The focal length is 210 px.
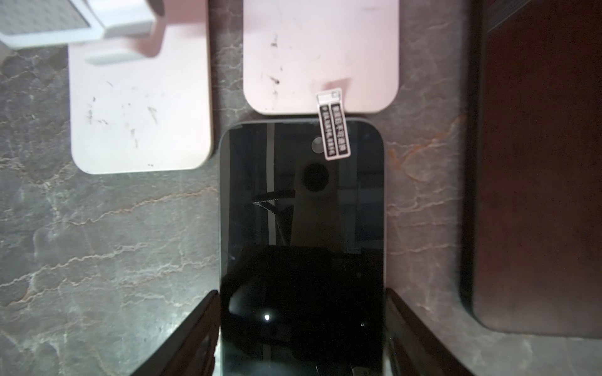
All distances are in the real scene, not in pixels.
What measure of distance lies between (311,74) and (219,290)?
10.2 cm

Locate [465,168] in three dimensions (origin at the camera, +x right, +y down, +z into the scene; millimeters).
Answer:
(75, -6, 94)

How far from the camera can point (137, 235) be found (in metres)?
0.103

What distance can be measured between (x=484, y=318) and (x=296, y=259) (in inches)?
3.25

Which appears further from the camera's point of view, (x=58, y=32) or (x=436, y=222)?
(x=436, y=222)

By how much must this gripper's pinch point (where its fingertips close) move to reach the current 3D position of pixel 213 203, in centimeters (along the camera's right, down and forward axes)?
(-3.9, -4.1, 0.7)

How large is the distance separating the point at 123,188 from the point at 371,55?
0.422 feet

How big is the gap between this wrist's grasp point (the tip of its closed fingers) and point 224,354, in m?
0.039

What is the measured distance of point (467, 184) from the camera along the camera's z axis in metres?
0.093

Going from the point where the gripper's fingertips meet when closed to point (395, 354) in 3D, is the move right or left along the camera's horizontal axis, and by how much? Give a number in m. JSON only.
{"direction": "right", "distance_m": 0.039}

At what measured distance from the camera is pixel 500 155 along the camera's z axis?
0.288ft

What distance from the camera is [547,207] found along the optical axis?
87 mm

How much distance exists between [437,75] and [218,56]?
0.333 ft

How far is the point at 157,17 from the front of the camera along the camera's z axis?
61 millimetres

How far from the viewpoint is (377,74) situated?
3.52 inches

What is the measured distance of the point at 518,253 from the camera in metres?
0.088

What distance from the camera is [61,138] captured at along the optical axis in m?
0.105

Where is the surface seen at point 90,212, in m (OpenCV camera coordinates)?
(-0.102, 0.014, 0.104)

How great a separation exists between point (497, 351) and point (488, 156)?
0.081m

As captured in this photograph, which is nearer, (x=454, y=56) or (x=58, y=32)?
(x=58, y=32)

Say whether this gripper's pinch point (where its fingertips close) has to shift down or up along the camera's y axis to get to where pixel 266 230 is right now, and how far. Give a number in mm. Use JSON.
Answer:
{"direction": "up", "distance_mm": 31}

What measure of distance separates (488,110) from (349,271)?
0.086 metres

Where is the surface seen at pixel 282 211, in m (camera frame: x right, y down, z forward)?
(-0.006, 0.012, 0.090)

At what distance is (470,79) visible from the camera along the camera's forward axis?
0.305 ft
